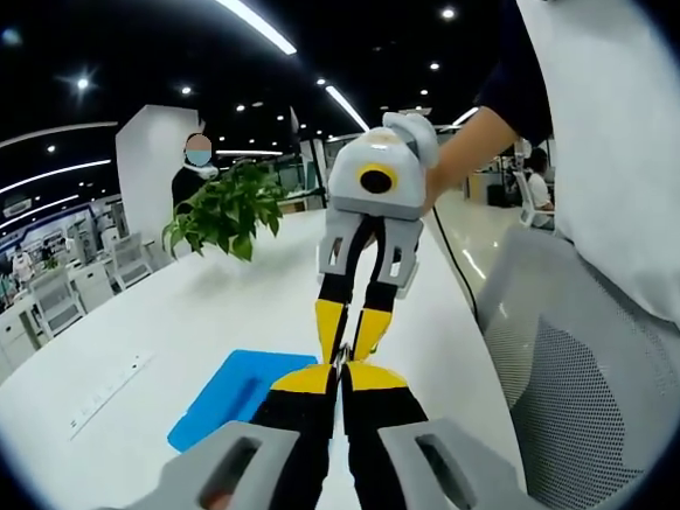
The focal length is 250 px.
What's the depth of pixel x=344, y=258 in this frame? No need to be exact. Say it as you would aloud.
One hundred ninety-four millimetres
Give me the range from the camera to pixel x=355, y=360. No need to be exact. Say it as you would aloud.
One hundred fifty-eight millimetres
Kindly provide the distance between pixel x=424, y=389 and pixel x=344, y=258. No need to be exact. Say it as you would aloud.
One hundred ninety-three millimetres
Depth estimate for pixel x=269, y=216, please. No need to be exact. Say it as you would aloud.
Six hundred eighty-seven millimetres
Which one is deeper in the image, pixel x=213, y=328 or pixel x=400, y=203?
Pixel x=213, y=328
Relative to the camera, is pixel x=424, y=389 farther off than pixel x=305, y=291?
No
